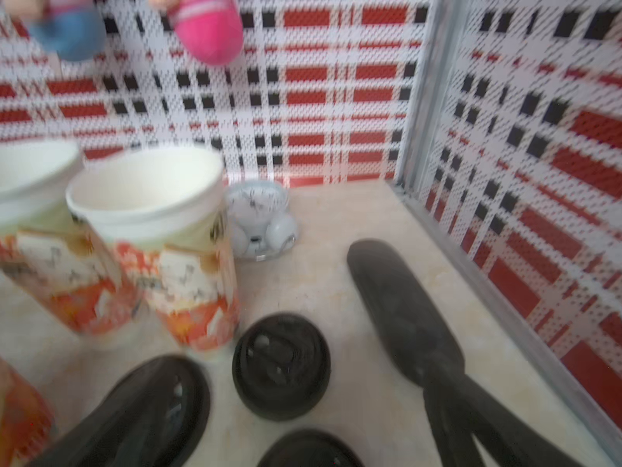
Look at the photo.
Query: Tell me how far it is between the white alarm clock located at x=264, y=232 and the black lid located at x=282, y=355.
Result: 0.147 m
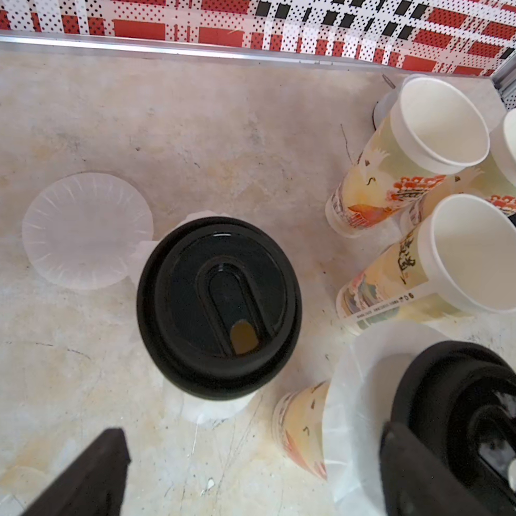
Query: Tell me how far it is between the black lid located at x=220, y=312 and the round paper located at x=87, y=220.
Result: 0.241 m
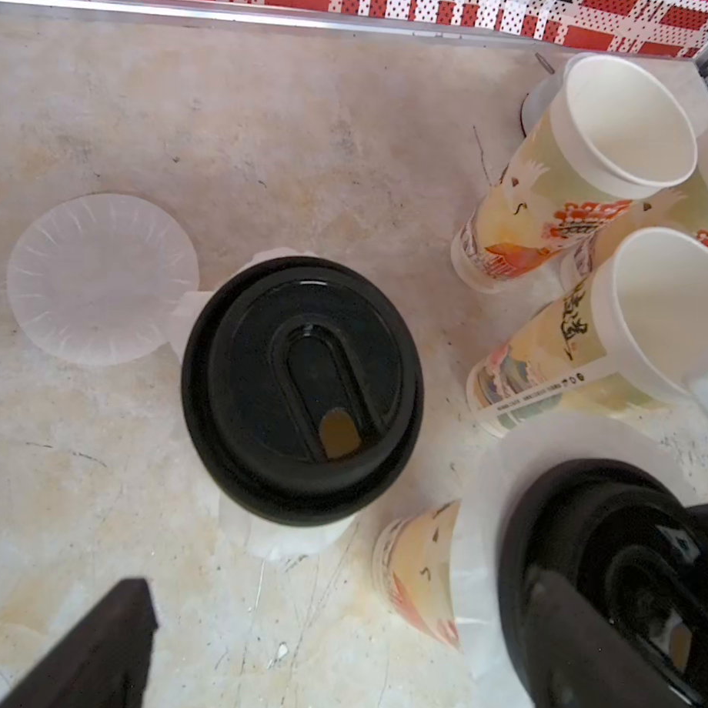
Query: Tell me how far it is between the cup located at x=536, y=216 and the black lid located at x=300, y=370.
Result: 0.232 m
